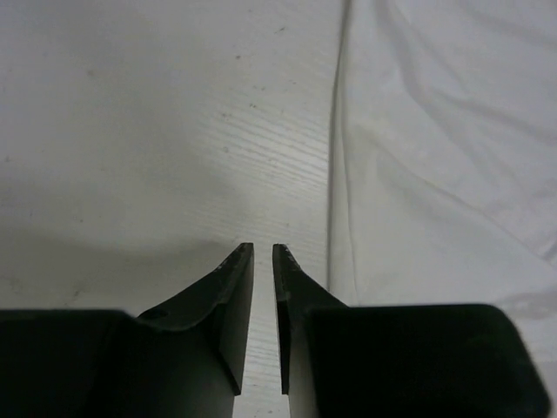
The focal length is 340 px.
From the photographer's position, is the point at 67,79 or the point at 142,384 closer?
the point at 142,384

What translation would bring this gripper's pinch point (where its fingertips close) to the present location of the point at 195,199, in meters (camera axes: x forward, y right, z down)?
(0.020, -0.033, -0.024)

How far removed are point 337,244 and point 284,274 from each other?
0.327 ft

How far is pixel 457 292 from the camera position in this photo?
231mm

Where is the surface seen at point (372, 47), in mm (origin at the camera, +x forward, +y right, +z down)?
(192, 58, -95)

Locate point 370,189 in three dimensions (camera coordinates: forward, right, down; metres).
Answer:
(0.201, 0.058, -0.015)

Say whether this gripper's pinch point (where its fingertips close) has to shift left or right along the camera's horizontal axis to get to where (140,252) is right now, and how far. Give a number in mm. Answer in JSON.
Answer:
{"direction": "left", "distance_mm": 59}

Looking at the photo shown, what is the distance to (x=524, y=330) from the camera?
0.843ft

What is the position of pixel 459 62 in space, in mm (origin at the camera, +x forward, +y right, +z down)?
(213, 119, -96)

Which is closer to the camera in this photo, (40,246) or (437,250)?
(40,246)

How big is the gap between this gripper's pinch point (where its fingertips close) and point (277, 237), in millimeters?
36

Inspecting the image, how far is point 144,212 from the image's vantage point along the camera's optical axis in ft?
0.531

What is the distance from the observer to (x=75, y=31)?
14.6 cm

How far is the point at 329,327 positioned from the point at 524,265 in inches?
11.22

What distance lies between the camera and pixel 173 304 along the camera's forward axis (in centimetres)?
8.2

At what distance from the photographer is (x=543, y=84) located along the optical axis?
0.239m

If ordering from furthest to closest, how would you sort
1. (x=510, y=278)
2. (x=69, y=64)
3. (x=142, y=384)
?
(x=510, y=278) > (x=69, y=64) > (x=142, y=384)

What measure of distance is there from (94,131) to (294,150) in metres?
0.097

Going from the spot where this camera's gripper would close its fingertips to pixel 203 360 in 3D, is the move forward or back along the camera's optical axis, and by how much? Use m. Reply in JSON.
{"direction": "back", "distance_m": 0.091}

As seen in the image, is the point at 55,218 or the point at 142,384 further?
the point at 55,218

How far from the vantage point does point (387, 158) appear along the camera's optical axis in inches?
7.97

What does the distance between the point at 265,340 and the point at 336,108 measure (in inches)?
5.30

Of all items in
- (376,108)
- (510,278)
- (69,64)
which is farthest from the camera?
(510,278)

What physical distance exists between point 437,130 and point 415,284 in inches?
3.90

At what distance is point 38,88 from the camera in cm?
14.4

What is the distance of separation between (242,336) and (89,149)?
4.22 inches

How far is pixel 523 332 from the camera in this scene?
257mm
